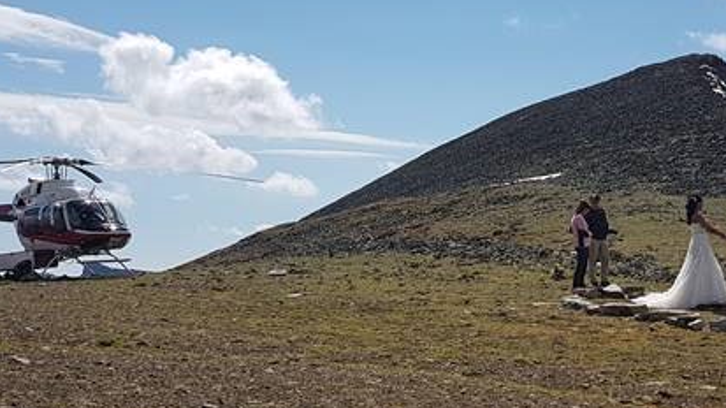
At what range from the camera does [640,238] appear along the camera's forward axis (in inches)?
1674

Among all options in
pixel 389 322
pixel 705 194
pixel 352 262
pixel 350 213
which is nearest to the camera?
pixel 389 322

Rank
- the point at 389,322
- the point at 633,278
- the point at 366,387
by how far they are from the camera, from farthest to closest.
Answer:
the point at 633,278
the point at 389,322
the point at 366,387

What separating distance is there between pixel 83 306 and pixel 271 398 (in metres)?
11.9

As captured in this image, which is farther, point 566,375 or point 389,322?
point 389,322

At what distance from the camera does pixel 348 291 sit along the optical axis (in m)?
30.1

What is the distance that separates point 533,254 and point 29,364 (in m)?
27.4

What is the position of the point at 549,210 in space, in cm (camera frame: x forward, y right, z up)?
(5343, 903, -29)

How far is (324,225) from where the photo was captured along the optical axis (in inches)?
2593

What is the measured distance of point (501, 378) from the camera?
16385 millimetres

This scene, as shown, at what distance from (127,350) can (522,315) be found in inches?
388

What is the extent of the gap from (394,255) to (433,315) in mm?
19389

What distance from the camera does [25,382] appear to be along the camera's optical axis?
13.8 m

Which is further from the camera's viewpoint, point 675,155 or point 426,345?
point 675,155

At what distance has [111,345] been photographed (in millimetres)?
18217

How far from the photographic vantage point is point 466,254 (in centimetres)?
4209

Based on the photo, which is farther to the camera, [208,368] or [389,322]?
[389,322]

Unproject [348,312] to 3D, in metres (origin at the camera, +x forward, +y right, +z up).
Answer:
(24.97, -0.31, -2.43)

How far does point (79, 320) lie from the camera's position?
21.4 meters

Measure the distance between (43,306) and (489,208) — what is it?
122 ft

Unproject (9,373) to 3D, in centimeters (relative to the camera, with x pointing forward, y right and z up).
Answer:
(1439, -450, -217)

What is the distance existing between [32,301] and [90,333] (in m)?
6.76

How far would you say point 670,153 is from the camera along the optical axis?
70.1m
